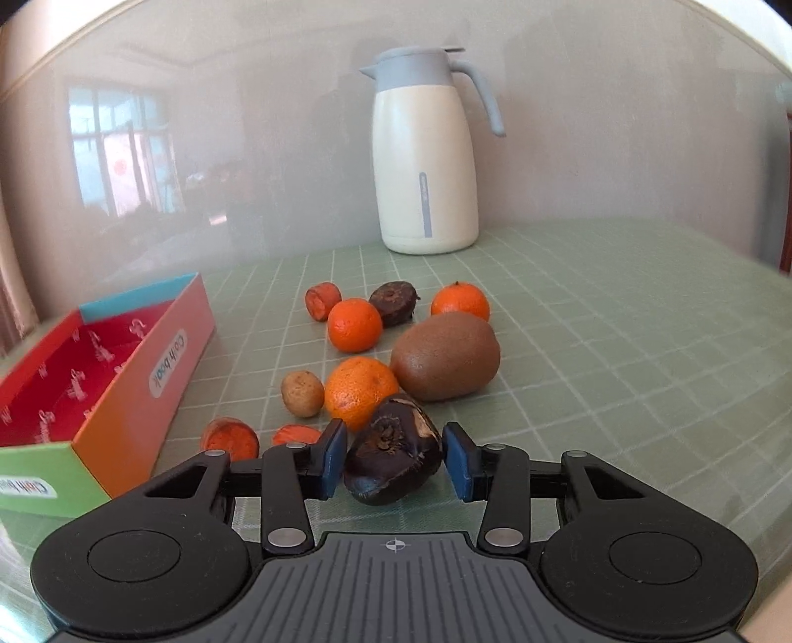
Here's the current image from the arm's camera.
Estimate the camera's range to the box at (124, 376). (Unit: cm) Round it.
16
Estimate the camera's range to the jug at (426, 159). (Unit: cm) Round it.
38
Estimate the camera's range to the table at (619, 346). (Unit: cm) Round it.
23
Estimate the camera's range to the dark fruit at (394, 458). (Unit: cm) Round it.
12
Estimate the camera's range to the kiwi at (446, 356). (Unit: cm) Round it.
19
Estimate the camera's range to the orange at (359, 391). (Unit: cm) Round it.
17
